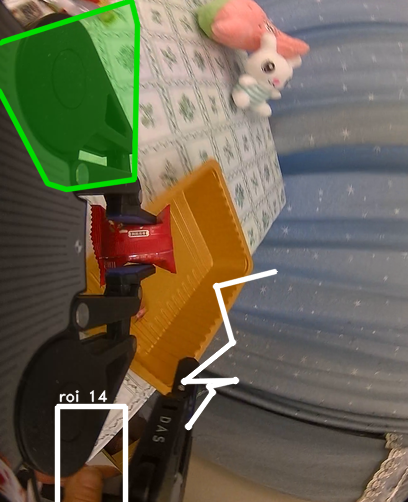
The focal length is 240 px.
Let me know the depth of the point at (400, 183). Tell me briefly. I'd say 505 mm.
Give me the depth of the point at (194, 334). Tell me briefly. The camera is 332 mm from the point at (194, 334).
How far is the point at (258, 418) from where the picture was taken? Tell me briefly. 883 mm or so.
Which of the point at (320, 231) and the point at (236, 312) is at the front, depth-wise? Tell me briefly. The point at (320, 231) is closer.
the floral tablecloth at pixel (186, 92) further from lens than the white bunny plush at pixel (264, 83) no
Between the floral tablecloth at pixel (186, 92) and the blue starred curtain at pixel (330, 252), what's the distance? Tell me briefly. Roughly 660 mm.
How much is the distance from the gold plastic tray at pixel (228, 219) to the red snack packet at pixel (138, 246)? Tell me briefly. It comes to 249 mm.
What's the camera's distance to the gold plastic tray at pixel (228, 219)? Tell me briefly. 366 mm, roughly.
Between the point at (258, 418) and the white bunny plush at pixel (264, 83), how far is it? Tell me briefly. Straight line: 1235 mm.
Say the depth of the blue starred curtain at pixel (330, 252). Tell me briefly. About 729 mm.
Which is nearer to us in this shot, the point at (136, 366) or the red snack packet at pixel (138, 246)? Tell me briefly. Going with the red snack packet at pixel (138, 246).
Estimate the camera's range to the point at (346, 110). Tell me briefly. About 504 mm.
